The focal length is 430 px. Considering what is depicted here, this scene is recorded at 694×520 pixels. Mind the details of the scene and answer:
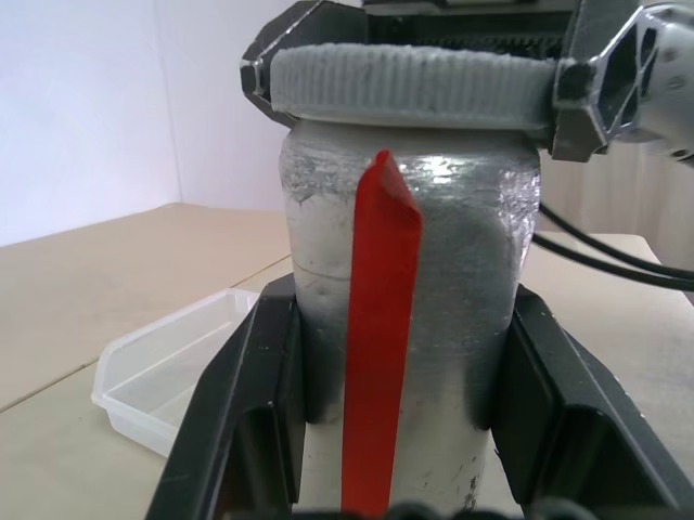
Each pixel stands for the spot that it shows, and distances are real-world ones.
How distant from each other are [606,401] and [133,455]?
0.689ft

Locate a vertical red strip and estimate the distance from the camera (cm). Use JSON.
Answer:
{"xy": [377, 337], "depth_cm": 6.4}

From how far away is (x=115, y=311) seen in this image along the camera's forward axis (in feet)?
1.188

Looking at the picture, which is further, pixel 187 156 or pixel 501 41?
pixel 187 156

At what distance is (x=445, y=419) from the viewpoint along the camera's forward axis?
0.073 m

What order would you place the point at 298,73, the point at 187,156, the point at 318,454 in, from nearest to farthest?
the point at 298,73 → the point at 318,454 → the point at 187,156

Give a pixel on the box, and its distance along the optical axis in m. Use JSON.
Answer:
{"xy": [163, 373], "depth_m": 0.247}

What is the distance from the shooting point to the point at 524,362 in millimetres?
67

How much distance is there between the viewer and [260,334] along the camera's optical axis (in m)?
0.070

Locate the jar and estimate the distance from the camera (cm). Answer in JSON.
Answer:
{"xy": [416, 316], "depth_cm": 6.4}

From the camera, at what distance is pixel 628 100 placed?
2.47 inches

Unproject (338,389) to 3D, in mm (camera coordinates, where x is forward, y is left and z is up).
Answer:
(74, 2, -22)

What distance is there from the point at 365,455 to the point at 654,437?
1.69 inches

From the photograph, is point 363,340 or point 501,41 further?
point 501,41

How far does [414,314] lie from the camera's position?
6.4cm

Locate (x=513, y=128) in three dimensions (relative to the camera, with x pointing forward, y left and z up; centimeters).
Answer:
(6.1, -2.4, 1.9)

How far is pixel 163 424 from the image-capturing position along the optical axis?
0.630 feet

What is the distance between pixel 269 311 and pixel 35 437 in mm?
216

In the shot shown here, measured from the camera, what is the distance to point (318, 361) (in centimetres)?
7.4
